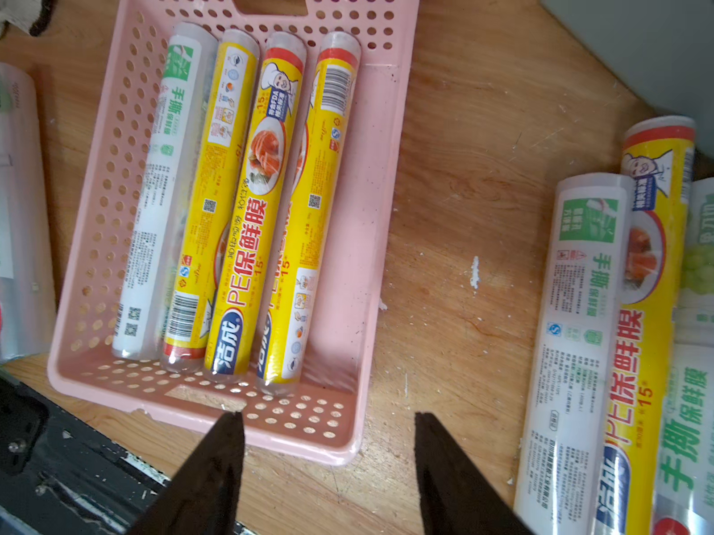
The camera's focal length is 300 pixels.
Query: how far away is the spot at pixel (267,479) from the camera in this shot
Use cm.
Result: 28.7 centimetres
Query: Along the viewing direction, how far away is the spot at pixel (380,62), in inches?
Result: 11.9 inches
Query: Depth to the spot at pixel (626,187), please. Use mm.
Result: 238 millimetres
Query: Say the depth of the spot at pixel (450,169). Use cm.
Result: 29.6 centimetres
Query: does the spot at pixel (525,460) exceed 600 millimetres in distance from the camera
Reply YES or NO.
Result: NO
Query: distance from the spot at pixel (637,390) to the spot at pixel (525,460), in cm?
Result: 9.2 centimetres
